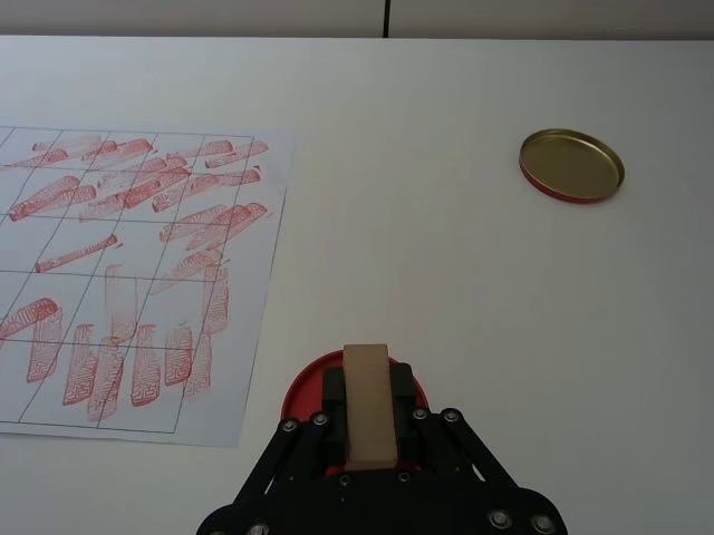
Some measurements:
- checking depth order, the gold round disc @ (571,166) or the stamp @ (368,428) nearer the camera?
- the stamp
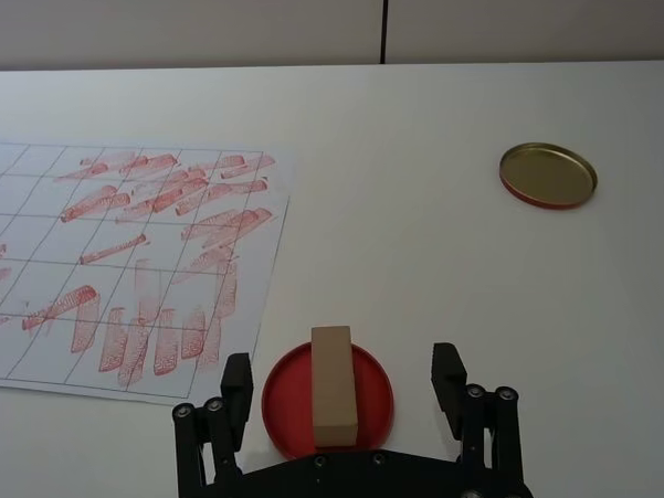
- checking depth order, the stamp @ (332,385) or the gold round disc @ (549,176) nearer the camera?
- the stamp
